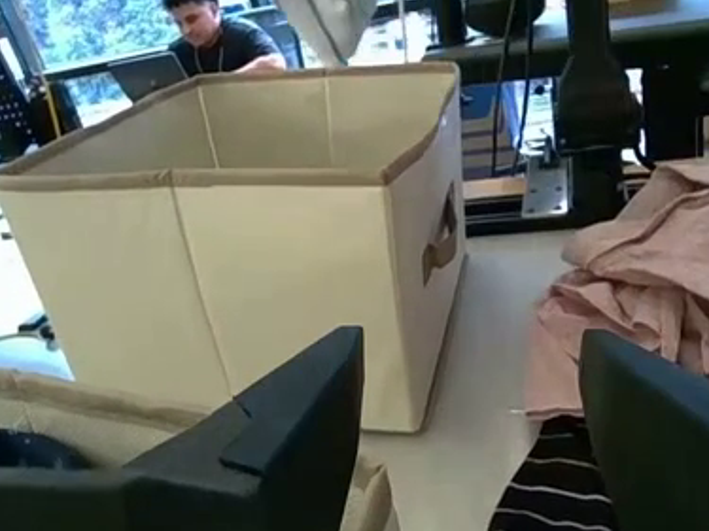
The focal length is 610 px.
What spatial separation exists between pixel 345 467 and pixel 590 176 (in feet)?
2.084

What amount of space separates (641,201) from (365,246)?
0.333 meters

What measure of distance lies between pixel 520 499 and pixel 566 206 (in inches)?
16.03

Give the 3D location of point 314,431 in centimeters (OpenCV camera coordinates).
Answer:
(-0.5, 2.0, 7.4)

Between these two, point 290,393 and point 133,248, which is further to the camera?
point 133,248

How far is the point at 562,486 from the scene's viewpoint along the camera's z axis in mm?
363

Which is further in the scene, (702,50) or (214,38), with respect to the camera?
(214,38)

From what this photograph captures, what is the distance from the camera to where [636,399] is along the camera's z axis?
7.8cm

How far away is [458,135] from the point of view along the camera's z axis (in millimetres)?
556

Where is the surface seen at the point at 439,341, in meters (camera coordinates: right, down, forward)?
(0.071, 0.063, 0.507)

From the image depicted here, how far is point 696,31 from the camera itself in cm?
84.1

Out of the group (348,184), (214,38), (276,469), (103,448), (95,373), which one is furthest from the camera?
(214,38)

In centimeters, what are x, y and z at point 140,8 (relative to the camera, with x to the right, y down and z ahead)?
(-120.2, -145.7, 350.7)

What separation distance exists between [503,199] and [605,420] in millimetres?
687

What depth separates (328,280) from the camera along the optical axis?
395 millimetres

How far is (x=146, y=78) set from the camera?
2527mm

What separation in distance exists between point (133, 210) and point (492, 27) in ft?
2.661

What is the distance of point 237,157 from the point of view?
0.696m

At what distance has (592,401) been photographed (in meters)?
0.094

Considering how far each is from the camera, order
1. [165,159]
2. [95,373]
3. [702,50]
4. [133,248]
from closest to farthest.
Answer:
[133,248] < [95,373] < [165,159] < [702,50]

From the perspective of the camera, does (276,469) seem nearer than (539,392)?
Yes

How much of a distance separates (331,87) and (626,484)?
592 mm

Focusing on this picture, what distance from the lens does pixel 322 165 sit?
0.664 meters
